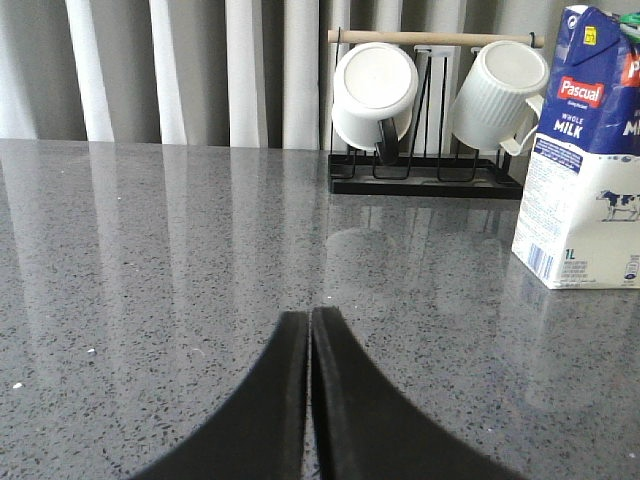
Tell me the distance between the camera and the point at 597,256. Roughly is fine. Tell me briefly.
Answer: Approximately 36 cm.
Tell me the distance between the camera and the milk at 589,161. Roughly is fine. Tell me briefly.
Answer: Approximately 34 cm.
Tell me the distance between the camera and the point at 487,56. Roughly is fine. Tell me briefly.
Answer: Approximately 51 cm.
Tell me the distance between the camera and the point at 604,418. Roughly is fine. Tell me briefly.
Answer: Approximately 26 cm.
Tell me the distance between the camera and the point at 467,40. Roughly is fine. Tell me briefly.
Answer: Approximately 56 cm.
